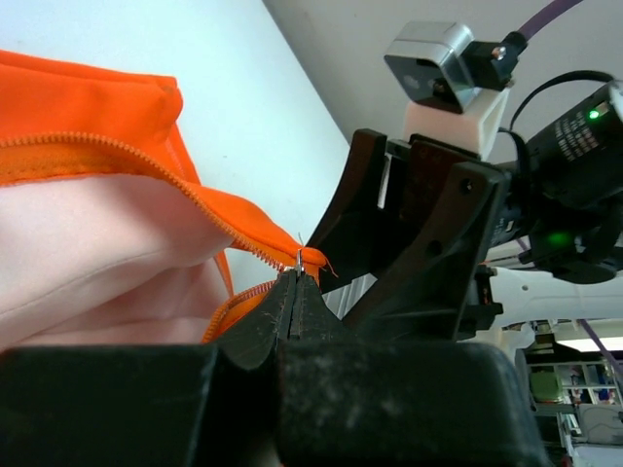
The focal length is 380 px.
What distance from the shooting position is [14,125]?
221 millimetres

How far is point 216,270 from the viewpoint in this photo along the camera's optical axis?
331 millimetres

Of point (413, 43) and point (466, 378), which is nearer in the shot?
point (466, 378)

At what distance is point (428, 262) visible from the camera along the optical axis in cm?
18.4

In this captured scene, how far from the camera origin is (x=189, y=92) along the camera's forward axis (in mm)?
358

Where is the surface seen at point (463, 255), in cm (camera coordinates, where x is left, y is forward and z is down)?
(-7.5, 19.1, 1.1)

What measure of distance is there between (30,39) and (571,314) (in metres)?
0.541

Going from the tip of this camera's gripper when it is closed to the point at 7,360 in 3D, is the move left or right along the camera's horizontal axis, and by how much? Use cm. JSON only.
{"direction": "left", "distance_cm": 2.1}

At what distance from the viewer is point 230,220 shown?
0.203 meters

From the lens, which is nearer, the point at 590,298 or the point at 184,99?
the point at 184,99

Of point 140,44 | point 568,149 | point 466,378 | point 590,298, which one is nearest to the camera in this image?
point 466,378

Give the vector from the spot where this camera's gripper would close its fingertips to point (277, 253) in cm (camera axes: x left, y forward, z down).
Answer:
(1.2, 4.4, -0.9)

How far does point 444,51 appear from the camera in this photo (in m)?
0.174

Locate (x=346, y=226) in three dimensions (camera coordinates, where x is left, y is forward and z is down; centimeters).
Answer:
(-1.9, 23.3, -0.5)

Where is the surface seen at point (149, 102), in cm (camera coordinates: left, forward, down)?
(12.5, 28.6, -9.9)

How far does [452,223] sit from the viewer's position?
0.596ft

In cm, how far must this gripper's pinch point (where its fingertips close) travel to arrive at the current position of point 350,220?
9.3

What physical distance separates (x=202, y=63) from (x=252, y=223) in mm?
254

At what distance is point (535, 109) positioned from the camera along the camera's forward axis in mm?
580

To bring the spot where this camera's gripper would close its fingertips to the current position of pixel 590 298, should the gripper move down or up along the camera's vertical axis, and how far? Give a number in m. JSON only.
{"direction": "down", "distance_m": 0.050}

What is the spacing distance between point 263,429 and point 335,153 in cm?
54.6

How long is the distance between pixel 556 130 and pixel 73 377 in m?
0.249

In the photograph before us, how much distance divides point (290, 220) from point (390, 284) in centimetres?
27.0

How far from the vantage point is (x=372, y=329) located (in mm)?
190

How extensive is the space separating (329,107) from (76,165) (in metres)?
0.500

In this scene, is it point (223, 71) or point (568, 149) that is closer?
point (568, 149)

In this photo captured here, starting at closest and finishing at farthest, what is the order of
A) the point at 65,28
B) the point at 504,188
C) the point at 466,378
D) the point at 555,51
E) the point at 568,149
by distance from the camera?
1. the point at 466,378
2. the point at 504,188
3. the point at 568,149
4. the point at 65,28
5. the point at 555,51
